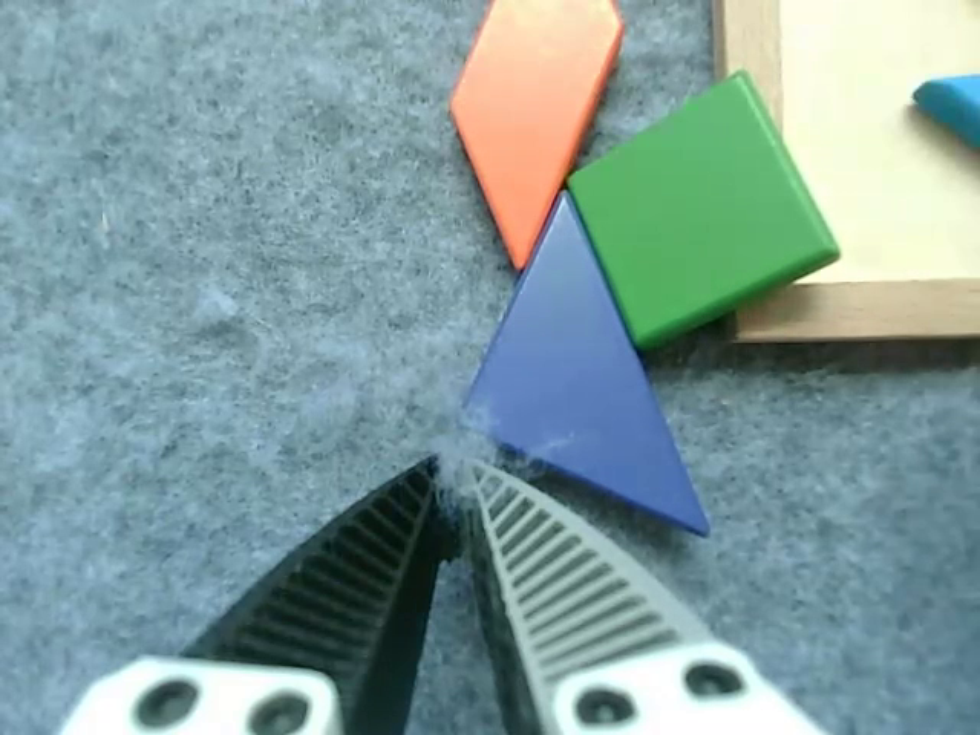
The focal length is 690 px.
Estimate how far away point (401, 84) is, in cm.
13.7
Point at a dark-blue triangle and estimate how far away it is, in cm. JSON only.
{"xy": [579, 385], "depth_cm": 12.0}
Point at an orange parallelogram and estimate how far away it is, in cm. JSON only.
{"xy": [536, 100], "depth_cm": 12.6}
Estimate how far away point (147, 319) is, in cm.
13.8
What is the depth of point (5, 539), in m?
0.14
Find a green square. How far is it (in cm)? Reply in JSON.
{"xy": [700, 207], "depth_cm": 11.6}
